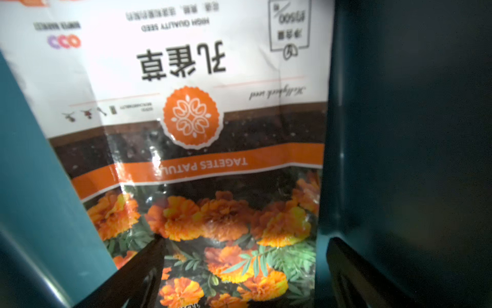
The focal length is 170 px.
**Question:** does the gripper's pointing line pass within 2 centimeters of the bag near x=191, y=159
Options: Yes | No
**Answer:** No

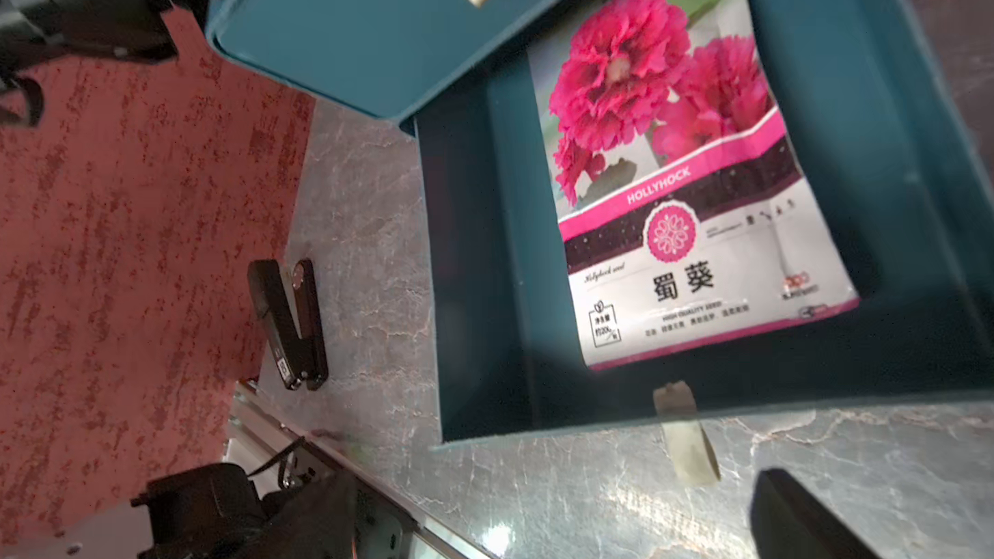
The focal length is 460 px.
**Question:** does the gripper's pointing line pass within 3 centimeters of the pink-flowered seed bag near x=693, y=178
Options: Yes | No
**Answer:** No

